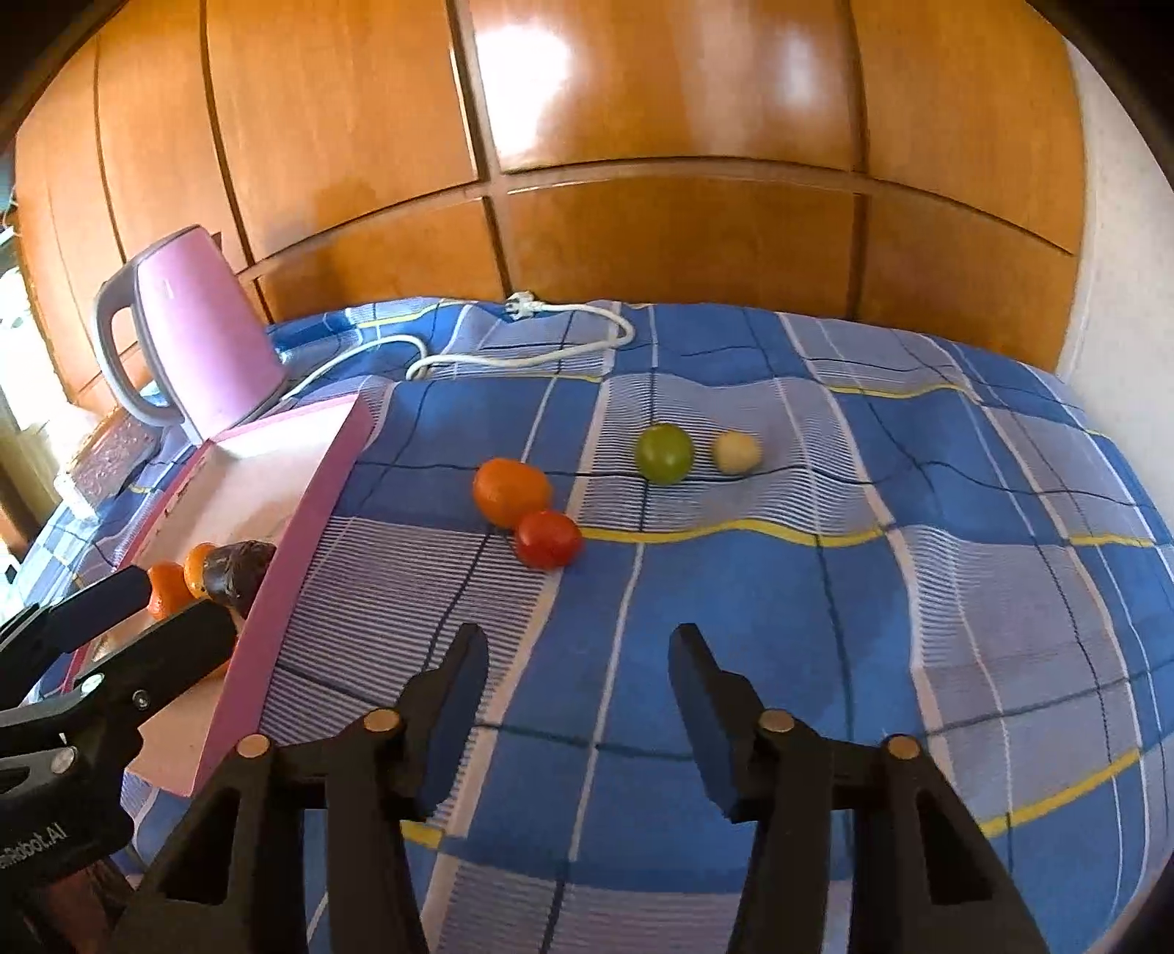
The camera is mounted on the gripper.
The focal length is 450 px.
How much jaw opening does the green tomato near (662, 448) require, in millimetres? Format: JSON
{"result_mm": 31}
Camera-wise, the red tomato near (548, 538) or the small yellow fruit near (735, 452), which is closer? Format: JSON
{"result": "red tomato"}
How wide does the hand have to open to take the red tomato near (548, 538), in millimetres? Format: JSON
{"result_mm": 31}
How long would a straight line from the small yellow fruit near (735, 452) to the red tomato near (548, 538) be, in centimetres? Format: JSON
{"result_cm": 11.4}
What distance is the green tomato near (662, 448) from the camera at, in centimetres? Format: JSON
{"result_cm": 23.3}
